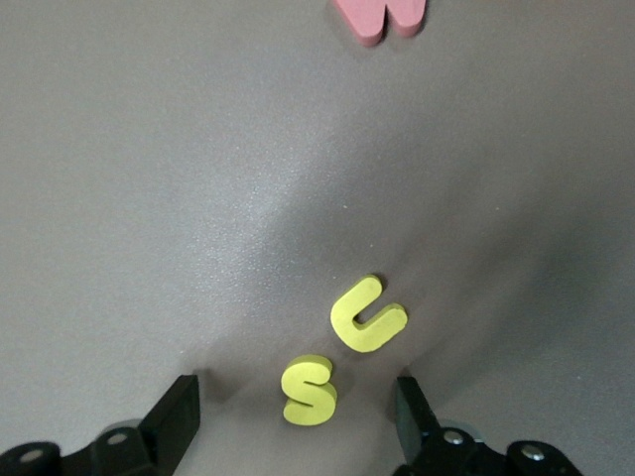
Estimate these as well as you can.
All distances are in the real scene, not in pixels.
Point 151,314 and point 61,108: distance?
Around 90 millimetres
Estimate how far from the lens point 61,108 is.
Around 152 millimetres
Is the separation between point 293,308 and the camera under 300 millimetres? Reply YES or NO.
YES
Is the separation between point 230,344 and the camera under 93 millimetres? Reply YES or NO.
NO
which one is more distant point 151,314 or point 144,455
Point 151,314
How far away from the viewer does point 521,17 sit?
Around 134 millimetres
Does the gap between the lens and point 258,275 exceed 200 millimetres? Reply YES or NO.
NO
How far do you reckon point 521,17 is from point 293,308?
Around 133 millimetres
